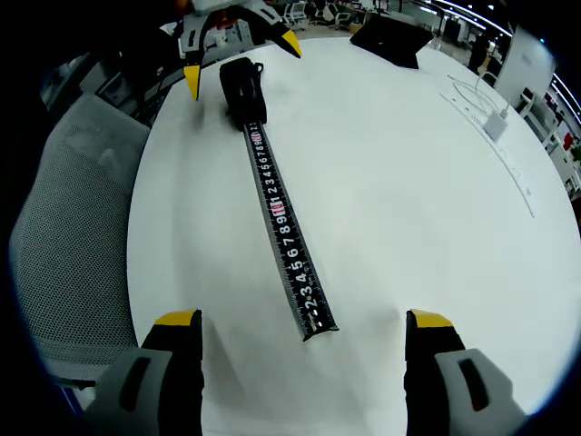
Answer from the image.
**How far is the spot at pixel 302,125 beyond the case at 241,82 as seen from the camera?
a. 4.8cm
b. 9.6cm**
a.

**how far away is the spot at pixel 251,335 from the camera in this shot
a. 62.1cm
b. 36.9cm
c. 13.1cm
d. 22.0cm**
c.

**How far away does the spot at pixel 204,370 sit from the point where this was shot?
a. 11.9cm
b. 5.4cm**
a.

